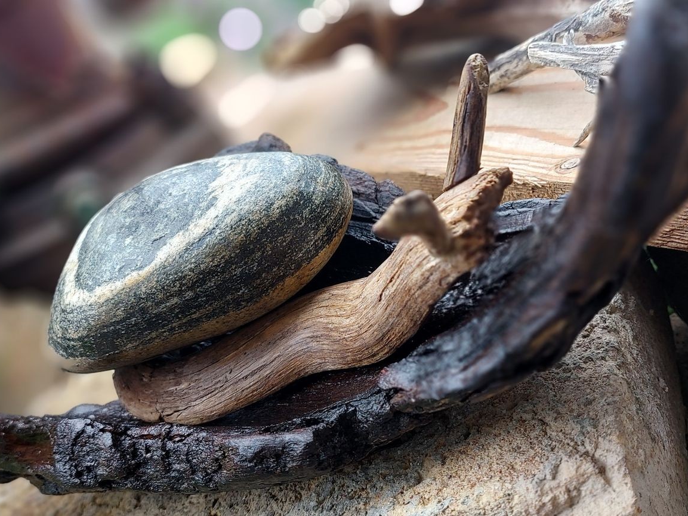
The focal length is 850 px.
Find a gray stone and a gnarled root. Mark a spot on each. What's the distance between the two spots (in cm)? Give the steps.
Gray stone: pixel (195, 255), depth: about 21.8 cm
Gnarled root: pixel (330, 312), depth: about 23.0 cm
Difference in the image plane: about 3.7 cm
Depth difference = 23.0 - 21.8 = 1.2 cm
Distance = sqrt(difference in the image plane^2 + depth difference^2) = sqrt(3.7^2 + 1.2^2) = 3.9 cm
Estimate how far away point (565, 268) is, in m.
0.175
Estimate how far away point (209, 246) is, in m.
0.218
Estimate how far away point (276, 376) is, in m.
0.235
